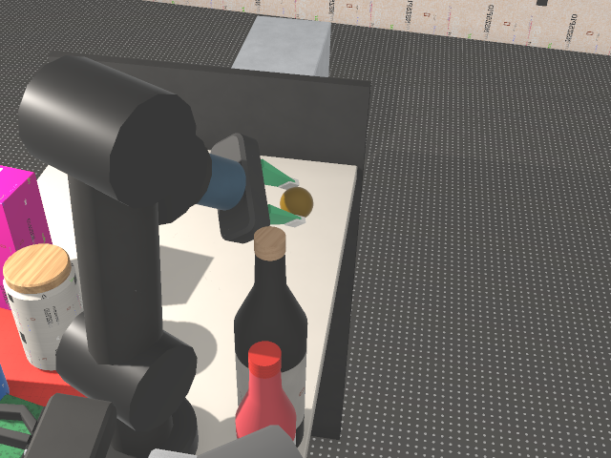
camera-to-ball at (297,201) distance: 0.9 m
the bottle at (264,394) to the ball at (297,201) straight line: 0.3 m
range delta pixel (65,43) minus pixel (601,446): 1.6 m
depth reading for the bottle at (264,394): 0.7 m
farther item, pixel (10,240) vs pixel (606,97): Pixel (606,97)
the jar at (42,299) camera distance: 0.9 m
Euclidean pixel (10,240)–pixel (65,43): 2.8 m
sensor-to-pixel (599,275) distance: 2.3 m
